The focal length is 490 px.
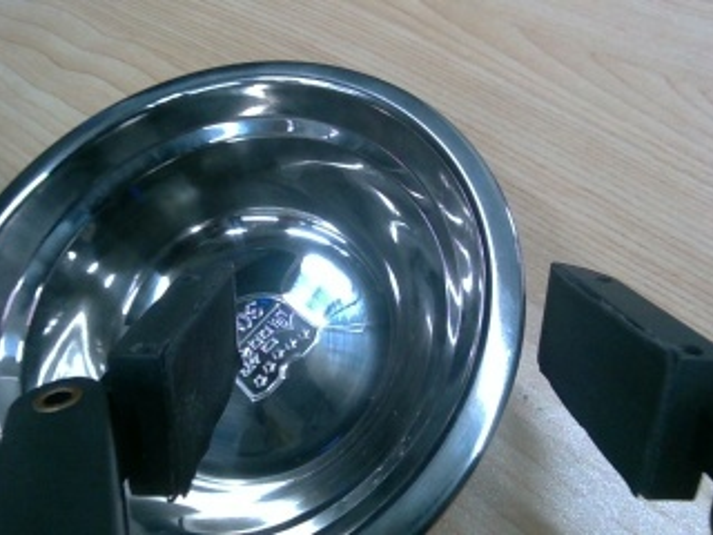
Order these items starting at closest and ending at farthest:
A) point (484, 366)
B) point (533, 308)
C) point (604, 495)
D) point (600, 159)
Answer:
1. point (484, 366)
2. point (604, 495)
3. point (533, 308)
4. point (600, 159)

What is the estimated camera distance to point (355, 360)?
0.449 feet

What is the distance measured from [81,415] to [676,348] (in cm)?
8.0

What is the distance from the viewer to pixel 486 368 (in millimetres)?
88

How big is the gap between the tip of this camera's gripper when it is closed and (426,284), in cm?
1.8

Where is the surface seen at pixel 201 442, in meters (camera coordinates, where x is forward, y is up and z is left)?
(0.079, -0.029, 0.026)

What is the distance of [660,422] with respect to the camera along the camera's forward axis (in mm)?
69

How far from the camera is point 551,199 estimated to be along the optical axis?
0.157 metres

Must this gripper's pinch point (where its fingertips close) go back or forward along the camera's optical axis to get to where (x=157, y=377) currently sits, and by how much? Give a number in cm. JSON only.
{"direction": "back", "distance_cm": 4.7}

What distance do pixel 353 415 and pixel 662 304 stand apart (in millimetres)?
91

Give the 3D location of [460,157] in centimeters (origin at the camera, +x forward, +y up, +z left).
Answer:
(11.1, 2.5, -2.4)

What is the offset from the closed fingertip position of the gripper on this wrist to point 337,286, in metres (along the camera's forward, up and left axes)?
(0.034, 0.003, 0.012)

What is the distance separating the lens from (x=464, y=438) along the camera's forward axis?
0.271 ft

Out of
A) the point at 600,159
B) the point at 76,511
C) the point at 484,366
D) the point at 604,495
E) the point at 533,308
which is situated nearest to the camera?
the point at 76,511

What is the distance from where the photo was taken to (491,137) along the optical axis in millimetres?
173

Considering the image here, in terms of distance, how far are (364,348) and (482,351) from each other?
0.053m

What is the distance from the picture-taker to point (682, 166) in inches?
6.15

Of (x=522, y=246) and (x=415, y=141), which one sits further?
(x=522, y=246)

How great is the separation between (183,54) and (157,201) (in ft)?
0.362

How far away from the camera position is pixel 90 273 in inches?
5.37

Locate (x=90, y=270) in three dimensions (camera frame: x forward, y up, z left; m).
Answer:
(0.137, -0.001, 0.076)

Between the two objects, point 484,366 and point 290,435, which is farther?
point 290,435

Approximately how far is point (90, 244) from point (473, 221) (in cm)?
10.7

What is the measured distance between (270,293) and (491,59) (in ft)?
0.421

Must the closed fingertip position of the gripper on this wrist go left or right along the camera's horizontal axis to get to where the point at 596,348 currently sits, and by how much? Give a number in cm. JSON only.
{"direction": "right", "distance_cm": 3.4}

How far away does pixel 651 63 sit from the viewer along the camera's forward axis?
0.180m

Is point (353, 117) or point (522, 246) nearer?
point (353, 117)
